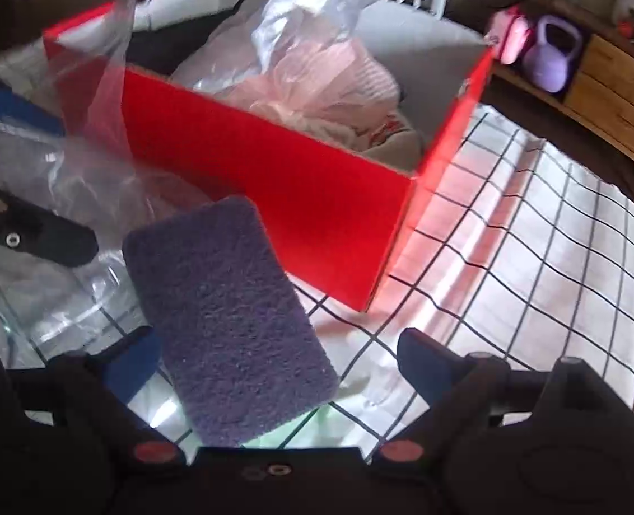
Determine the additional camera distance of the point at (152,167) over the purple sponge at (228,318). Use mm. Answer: About 58 mm further away.
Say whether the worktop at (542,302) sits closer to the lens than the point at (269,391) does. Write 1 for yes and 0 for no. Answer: 0
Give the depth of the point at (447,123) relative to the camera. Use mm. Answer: It's about 195 mm away.
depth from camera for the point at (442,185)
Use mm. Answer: About 324 mm from the camera.
